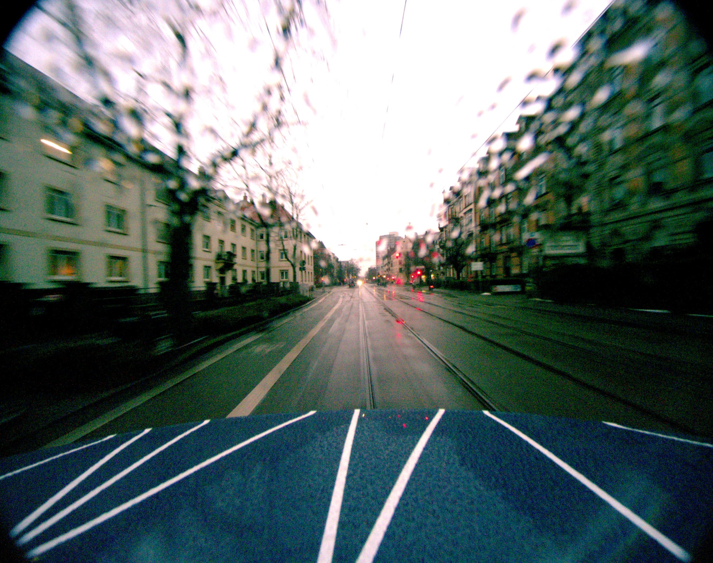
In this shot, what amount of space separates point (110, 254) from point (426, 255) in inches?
2553

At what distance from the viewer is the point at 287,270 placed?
121ft

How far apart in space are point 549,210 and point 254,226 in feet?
113

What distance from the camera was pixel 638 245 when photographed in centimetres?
1541

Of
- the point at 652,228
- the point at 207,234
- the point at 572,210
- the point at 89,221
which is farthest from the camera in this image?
the point at 207,234

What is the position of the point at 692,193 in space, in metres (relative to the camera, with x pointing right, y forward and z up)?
(17.11, 12.80, 4.63)

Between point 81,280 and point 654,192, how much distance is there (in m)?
35.6

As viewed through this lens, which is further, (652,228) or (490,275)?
(490,275)

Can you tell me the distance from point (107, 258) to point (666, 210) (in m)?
31.9

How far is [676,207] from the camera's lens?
1342cm

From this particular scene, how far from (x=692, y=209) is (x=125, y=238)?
106ft

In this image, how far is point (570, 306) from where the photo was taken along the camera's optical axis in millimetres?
12971

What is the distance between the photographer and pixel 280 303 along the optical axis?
13.3 metres

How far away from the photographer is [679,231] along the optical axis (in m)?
13.4

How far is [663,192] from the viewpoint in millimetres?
14727

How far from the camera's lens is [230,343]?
23.7ft

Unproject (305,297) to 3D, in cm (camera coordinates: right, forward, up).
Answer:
(-427, 2046, -109)

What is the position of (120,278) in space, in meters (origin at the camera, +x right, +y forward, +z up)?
(-14.90, 15.74, 0.34)

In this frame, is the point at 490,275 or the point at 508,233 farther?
the point at 490,275

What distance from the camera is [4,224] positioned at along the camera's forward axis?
10.5 meters

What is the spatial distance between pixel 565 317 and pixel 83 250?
2385cm

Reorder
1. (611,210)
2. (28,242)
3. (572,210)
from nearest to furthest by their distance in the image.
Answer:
(28,242) → (611,210) → (572,210)

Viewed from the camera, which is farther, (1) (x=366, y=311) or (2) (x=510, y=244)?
(2) (x=510, y=244)
